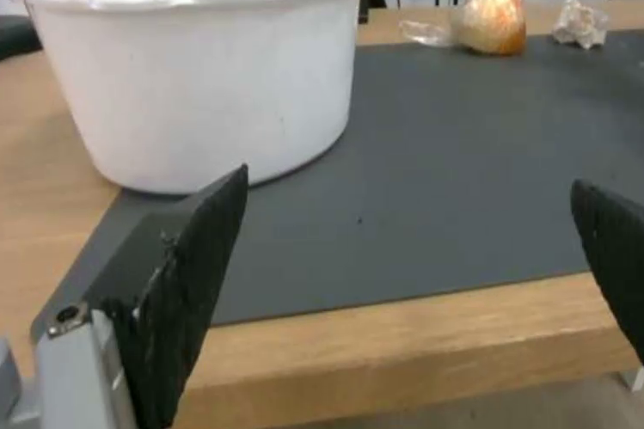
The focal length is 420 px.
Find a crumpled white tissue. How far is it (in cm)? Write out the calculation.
Pixel: (579, 22)
Opposite edges: (558, 17), (605, 37)
Span in pixels = √((605 − 558)² + (37 − 17)²) = 51 px
Physical span ≈ 6.0 cm
Depth = focal length × physical span ÷ span in pixels = 420 × 6.0 ÷ 51 = 49.4 cm
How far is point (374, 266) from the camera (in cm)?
20.2
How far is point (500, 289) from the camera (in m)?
0.191
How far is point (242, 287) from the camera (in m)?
0.193
